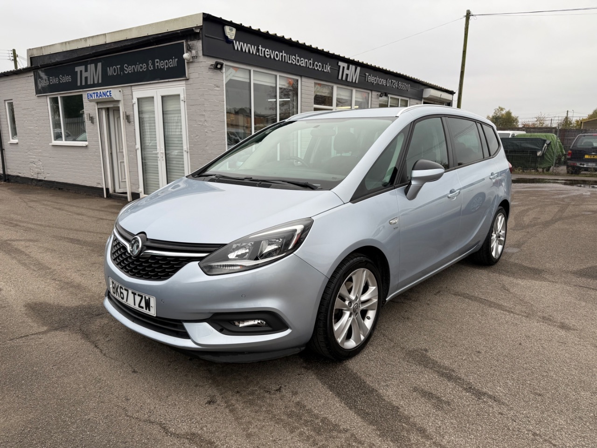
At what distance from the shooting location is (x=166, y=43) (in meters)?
8.34

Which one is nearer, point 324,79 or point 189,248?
point 189,248

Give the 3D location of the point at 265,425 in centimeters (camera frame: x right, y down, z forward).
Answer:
(-18, 106, 225)

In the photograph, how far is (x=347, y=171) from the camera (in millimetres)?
2977

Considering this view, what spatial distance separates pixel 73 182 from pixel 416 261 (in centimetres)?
1062

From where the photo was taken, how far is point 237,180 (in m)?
3.27

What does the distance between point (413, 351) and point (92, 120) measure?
1004 centimetres

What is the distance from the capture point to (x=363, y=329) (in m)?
2.91

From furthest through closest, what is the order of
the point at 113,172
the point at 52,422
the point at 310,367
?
the point at 113,172 > the point at 310,367 > the point at 52,422

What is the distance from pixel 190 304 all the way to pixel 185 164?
22.5 feet

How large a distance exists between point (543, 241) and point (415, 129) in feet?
12.8

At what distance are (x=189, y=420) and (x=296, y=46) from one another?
29.7ft

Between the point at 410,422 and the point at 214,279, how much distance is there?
1289mm

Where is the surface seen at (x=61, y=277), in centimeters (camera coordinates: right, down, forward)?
(-253, 57, 454)

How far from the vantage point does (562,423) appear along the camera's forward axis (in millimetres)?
2246

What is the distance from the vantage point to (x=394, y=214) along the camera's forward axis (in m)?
2.98

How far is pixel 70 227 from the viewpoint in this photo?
22.7 ft

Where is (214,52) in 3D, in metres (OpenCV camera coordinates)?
(-1.59, -3.24, 8.04)

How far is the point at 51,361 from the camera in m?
2.85

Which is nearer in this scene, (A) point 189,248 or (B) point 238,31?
(A) point 189,248

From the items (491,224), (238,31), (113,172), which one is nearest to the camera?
(491,224)

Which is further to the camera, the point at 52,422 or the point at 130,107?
the point at 130,107

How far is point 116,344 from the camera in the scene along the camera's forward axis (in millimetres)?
3080
